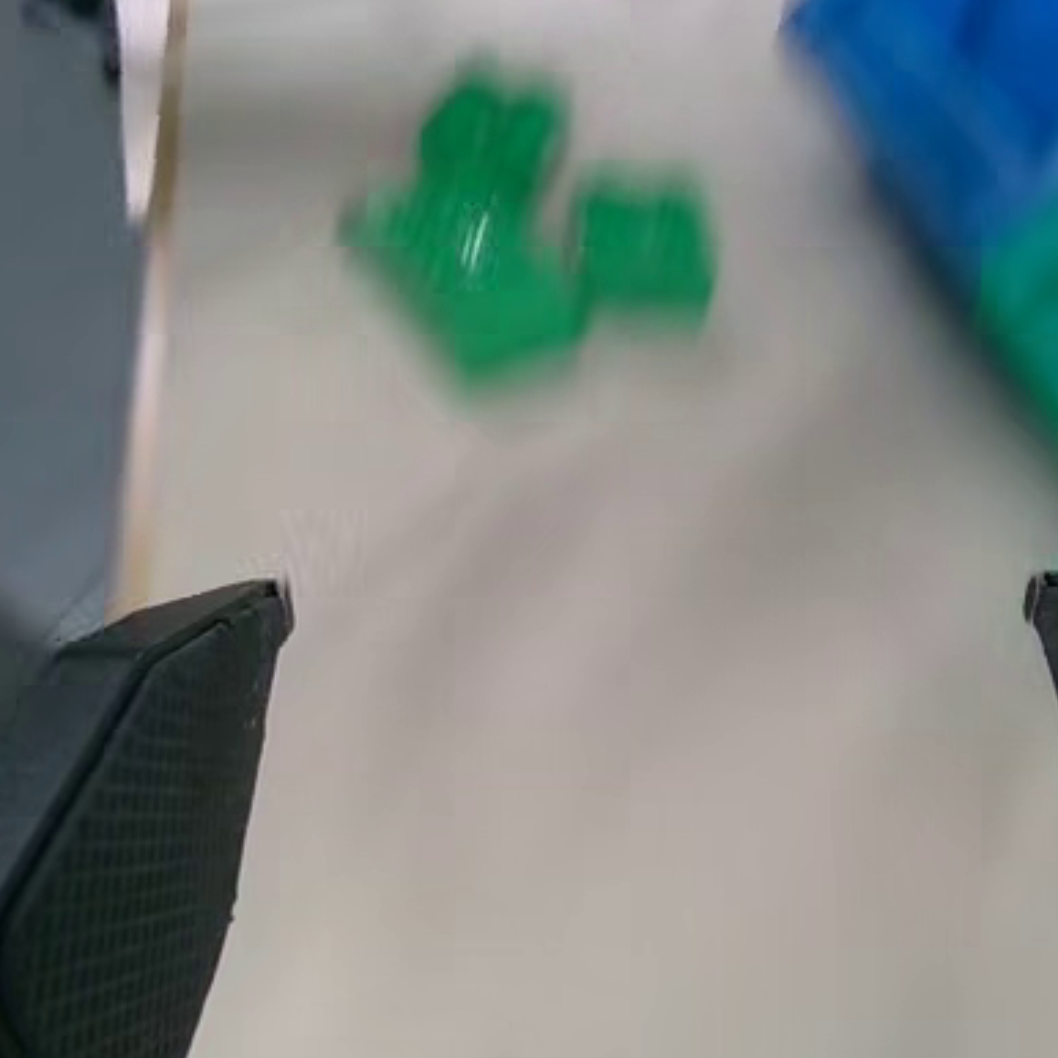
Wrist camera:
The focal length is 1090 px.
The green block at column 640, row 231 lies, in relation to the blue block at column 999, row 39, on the left side of it in the image.
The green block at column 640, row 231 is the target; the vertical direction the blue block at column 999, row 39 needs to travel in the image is down.
